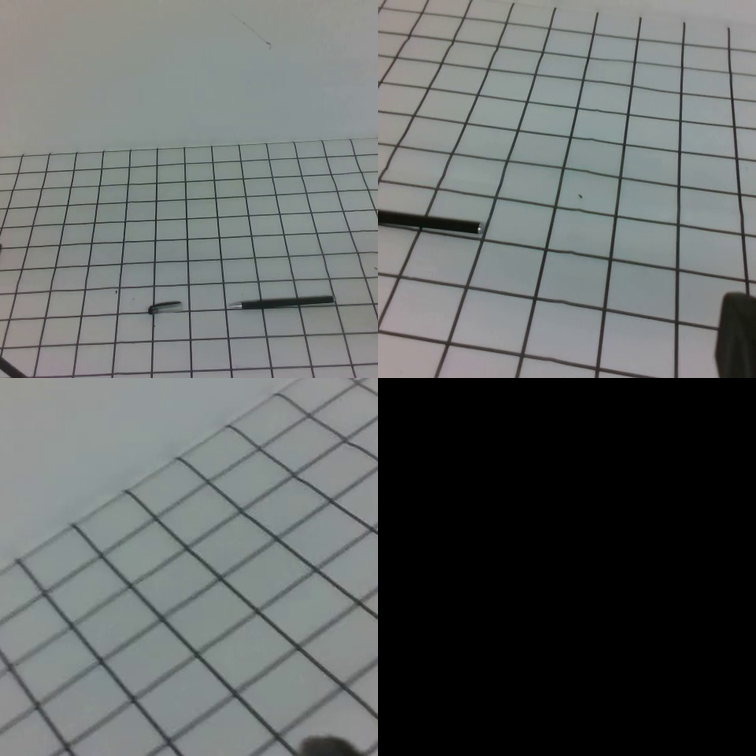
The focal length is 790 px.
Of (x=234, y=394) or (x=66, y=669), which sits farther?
(x=234, y=394)

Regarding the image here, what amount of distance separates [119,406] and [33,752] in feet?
0.75

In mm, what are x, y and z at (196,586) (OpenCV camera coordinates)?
(5, 13, 529)

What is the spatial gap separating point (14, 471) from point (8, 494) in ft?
0.06

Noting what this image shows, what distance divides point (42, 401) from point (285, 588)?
7.52 inches

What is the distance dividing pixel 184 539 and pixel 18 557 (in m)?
0.12

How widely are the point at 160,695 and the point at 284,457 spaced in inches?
8.53

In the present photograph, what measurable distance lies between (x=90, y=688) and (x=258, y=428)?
254 mm

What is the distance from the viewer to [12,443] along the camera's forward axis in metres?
0.49

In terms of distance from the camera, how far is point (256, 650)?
1.588ft

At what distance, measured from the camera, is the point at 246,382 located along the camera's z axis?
58.7 centimetres

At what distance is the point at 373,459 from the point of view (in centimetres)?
57.4

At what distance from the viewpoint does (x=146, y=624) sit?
20.32 inches

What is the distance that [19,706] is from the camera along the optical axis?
0.49m

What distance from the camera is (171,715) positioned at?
1.524 feet

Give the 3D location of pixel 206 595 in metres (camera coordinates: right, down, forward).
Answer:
(0.011, 0.019, 0.522)

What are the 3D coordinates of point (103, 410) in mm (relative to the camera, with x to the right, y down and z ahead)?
(-56, -102, 519)

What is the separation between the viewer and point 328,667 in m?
0.47

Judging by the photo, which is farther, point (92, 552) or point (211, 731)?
point (92, 552)

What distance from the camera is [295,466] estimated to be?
58.7cm

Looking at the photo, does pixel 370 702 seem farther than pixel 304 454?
No
